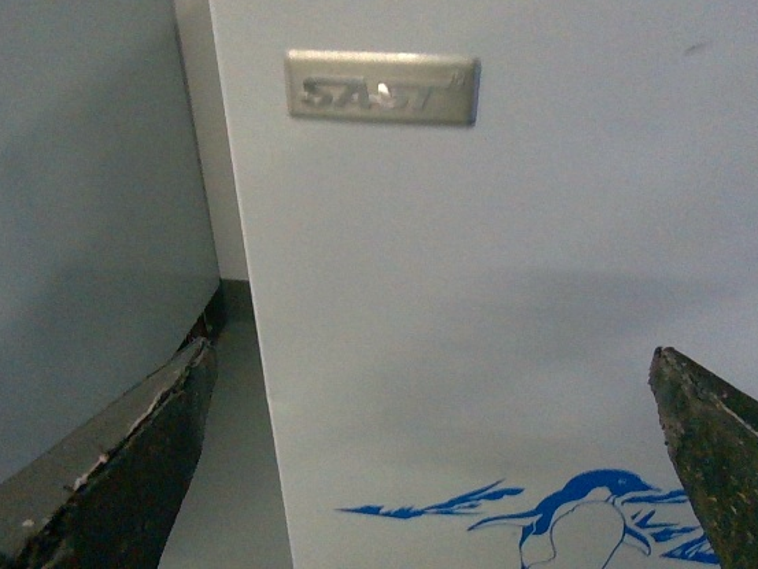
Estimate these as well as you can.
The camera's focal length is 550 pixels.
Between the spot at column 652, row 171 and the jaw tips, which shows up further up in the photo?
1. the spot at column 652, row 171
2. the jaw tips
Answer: 1
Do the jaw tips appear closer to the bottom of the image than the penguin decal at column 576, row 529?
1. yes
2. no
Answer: 2
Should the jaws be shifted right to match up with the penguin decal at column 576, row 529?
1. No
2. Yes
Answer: 2
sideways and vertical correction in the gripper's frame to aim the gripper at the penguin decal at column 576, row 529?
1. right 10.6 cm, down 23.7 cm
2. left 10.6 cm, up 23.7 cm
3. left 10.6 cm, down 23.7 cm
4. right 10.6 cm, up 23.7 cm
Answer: 1
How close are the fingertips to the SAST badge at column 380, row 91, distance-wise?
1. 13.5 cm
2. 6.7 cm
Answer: 1
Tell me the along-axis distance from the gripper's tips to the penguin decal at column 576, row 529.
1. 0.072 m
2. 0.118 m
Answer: 2
